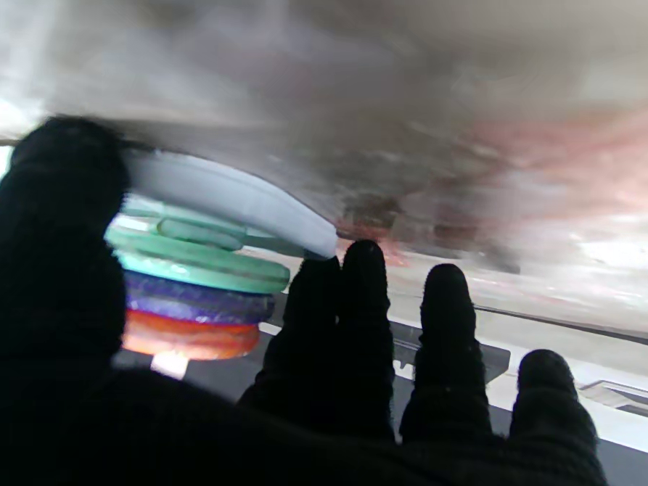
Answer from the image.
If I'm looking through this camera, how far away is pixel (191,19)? 4.5 cm
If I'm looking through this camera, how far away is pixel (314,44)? 4.5 cm
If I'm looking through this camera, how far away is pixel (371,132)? 6.3 cm
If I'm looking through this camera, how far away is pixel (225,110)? 6.5 cm
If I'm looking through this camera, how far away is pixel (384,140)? 6.5 cm
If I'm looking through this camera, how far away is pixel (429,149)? 6.6 cm
